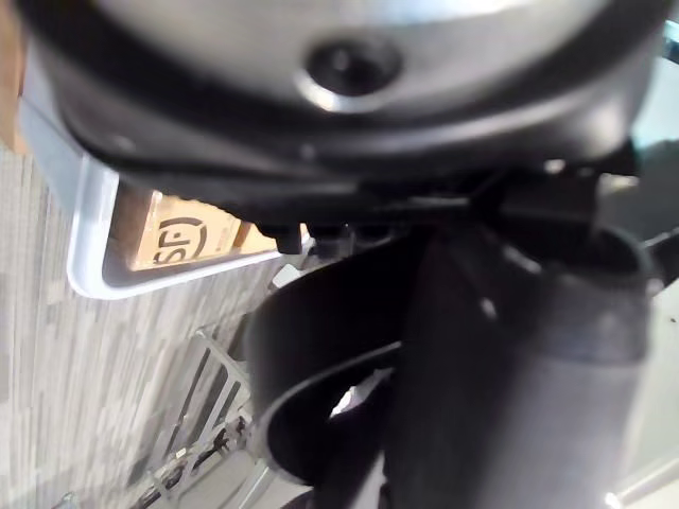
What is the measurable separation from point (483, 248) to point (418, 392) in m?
0.032

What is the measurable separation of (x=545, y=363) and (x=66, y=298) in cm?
139.3

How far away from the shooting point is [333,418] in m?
0.120

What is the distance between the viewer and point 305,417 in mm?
118

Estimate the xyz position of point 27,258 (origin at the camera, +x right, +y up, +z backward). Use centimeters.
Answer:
(-88.7, 3.4, -84.4)

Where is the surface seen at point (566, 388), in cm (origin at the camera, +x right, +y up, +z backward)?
(2.9, -1.6, -4.3)

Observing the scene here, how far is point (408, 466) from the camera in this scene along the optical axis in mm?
67

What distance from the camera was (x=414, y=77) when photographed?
1.62 inches

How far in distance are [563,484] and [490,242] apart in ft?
0.126

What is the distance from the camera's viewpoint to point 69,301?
1053 mm

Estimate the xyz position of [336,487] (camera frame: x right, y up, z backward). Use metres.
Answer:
(-0.006, -0.074, -0.108)

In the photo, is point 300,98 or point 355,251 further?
point 355,251

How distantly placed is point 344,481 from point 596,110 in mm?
118

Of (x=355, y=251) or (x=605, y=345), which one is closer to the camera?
(x=605, y=345)

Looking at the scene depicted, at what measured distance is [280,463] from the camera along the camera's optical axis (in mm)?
113

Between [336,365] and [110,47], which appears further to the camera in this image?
[336,365]

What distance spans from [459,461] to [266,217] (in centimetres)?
6.2

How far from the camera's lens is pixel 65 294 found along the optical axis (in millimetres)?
1021

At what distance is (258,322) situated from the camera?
0.098 metres

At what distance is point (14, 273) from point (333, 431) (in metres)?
1.162

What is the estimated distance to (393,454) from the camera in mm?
75
